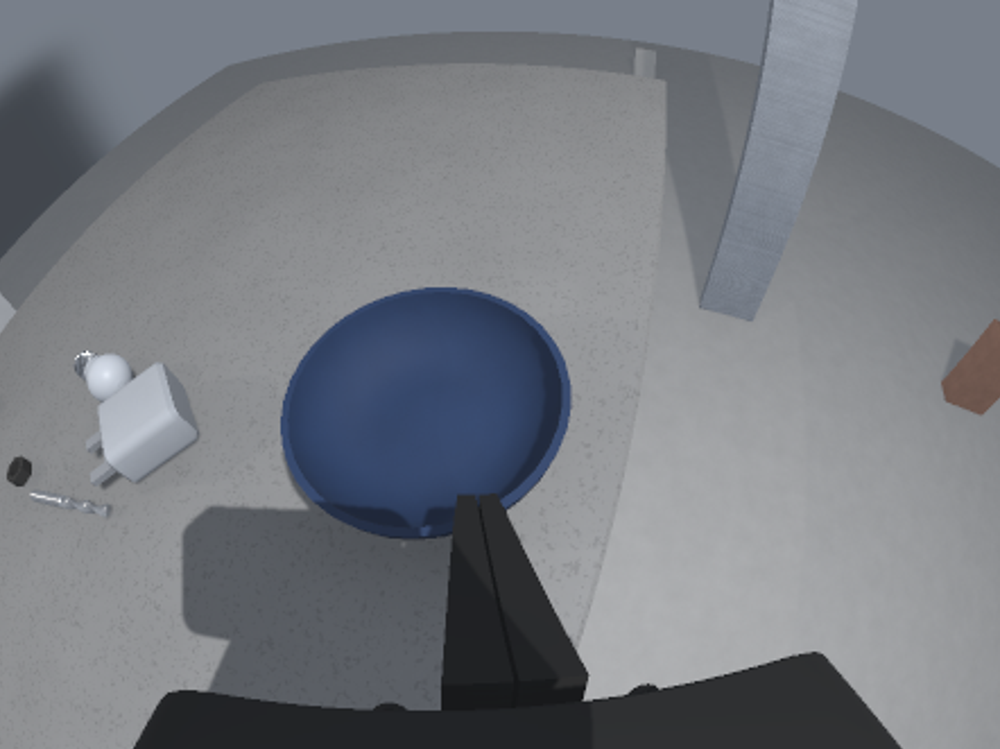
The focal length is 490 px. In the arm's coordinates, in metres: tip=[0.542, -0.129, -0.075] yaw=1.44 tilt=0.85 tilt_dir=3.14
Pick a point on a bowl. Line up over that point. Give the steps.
Bowl: at (424, 410)
Going straight down, the gripper lands at: (477, 520)
Error right in the image ≈ -0.020 m
Error up in the image ≈ 0.055 m
Image right, in the arm's axes = (cos(yaw), sin(yaw)) = (cos(1.44), sin(1.44)) = (0.130, 0.991)
Image up, in the arm's axes = (-sin(yaw), cos(yaw)) = (-0.991, 0.130)
Move = error right × image right + error up × image up = -0.020 × (0.130, 0.991) + 0.055 × (-0.991, 0.130) = (-0.057, -0.013) m
Goal = tip + move = (0.542, -0.129) + (-0.057, -0.013) = (0.485, -0.142) m
Length of the move = √((-0.057)² + (-0.013)²) = 0.058 m
Lined up already (within 0.02 m)? 0.058 ≥ 0.02, so no
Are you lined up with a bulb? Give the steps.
Bulb: at (102, 372)
Going straight down, the gripper lands at: (477, 520)
Error right in the image ≈ -0.188 m
Error up in the image ≈ 0.083 m
Image right, in the arm's axes = (cos(yaw), sin(yaw)) = (cos(1.44), sin(1.44)) = (0.130, 0.991)
Image up, in the arm's axes = (-sin(yaw), cos(yaw)) = (-0.991, 0.130)
Move = error right × image right + error up × image up = -0.188 × (0.130, 0.991) + 0.083 × (-0.991, 0.130) = (-0.107, -0.176) m
Goal = tip + move = (0.542, -0.129) + (-0.107, -0.176) = (0.435, -0.305) m
Length of the move = √((-0.107)² + (-0.176)²) = 0.206 m
Lined up (within 0.02 m)? 0.206 ≥ 0.02, so no
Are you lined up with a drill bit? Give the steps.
Drill bit: at (71, 503)
Going straight down, the gripper lands at: (477, 520)
Error right in the image ≈ -0.202 m
Error up in the image ≈ 0.018 m
Image right, in the arm's axes = (cos(yaw), sin(yaw)) = (cos(1.44), sin(1.44)) = (0.130, 0.991)
Image up, in the arm's axes = (-sin(yaw), cos(yaw)) = (-0.991, 0.130)
Move = error right × image right + error up × image up = -0.202 × (0.130, 0.991) + 0.018 × (-0.991, 0.130) = (-0.044, -0.198) m
Goal = tip + move = (0.542, -0.129) + (-0.044, -0.198) = (0.498, -0.327) m
Length of the move = √((-0.044)² + (-0.198)²) = 0.203 m
Lined up (within 0.02 m)? 0.203 ≥ 0.02, so no
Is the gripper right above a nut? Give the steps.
Nut: at (19, 471)
Going straight down, the gripper lands at: (477, 520)
Error right in the image ≈ -0.262 m
Error up in the image ≈ 0.035 m
Image right, in the arm's axes = (cos(yaw), sin(yaw)) = (cos(1.44), sin(1.44)) = (0.130, 0.991)
Image up, in the arm's axes = (-sin(yaw), cos(yaw)) = (-0.991, 0.130)
Move = error right × image right + error up × image up = -0.262 × (0.130, 0.991) + 0.035 × (-0.991, 0.130) = (-0.069, -0.255) m
Goal = tip + move = (0.542, -0.129) + (-0.069, -0.255) = (0.473, -0.384) m
Length of the move = √((-0.069)² + (-0.255)²) = 0.264 m
Lined up (within 0.02 m)? 0.264 ≥ 0.02, so no
